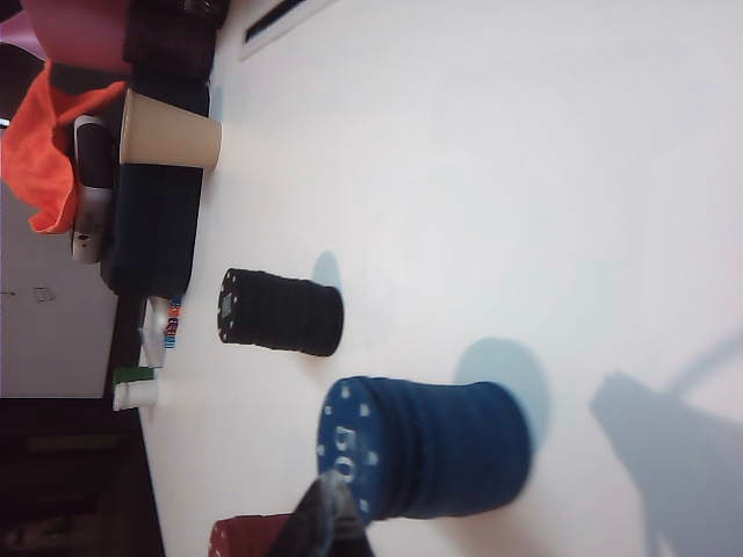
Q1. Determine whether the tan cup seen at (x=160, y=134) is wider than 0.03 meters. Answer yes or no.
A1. Yes

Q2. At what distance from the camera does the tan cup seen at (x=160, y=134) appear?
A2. ~0.542 meters

